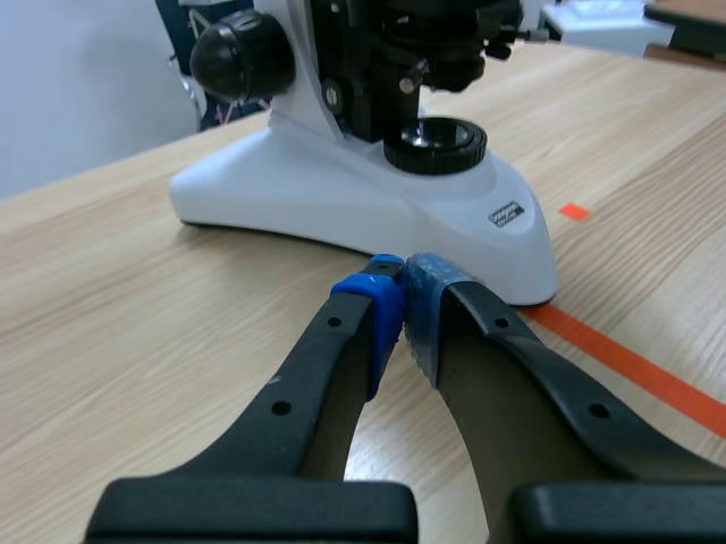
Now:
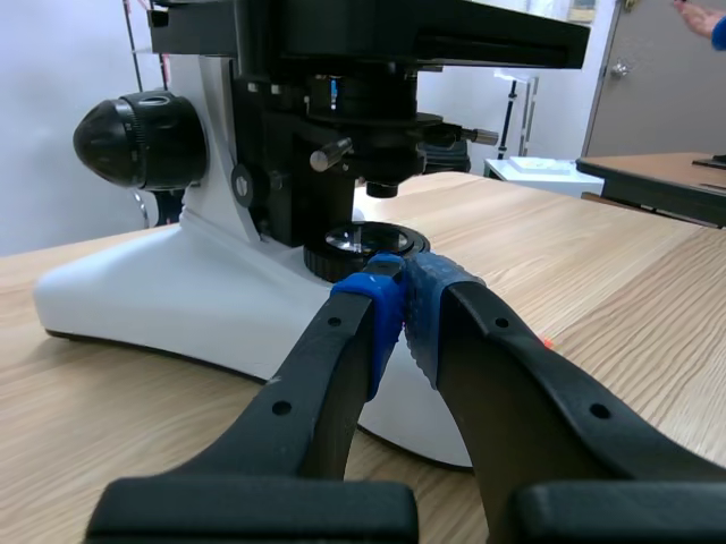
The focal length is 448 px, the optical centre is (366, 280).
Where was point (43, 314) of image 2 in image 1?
[178, 207]
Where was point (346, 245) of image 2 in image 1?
[418, 141]
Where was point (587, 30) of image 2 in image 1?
out of view
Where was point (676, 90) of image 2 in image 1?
out of view
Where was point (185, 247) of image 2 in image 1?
[280, 147]
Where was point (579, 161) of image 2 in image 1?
[648, 7]
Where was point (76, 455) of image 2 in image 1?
[235, 306]
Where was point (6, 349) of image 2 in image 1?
[155, 237]
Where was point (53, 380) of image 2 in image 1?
[199, 257]
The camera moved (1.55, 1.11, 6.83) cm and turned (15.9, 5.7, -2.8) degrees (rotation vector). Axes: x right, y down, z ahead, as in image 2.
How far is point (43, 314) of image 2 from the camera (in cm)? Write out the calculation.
Match in image 1: (178, 207)
Lens distortion: small
Without the rotation = (178, 207) rotated by (-15.9, -5.7, 2.8) degrees = (126, 321)
Shift in x = 126 − 43 = 83 px
Pixels from centre = 126 − 366 = -240 px
Depth = (focal length × move right − pixels from centre × move ahead) ÷ shift = (448 × 1.55 − (-240) × 6.83) ÷ 83 = (694.4 − (-1639.2)) ÷ 83 = 2333.6 ÷ 83 = 28.1 cm
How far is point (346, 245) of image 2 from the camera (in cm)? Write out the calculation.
Match in image 1: (418, 141)
Lens distortion: small
Without the rotation = (418, 141) rotated by (-15.9, -5.7, 2.8) degrees = (375, 272)
Shift in x = 375 − 346 = 29 px
Pixels from centre = 375 − 366 = 9 px
Depth = (focal length × move right − pixels from centre × move ahead) ÷ shift = (448 × 1.55 − 9 × 6.83) ÷ 29 = (694.4 − 61.47) ÷ 29 = 632.93 ÷ 29 = 21.8 cm
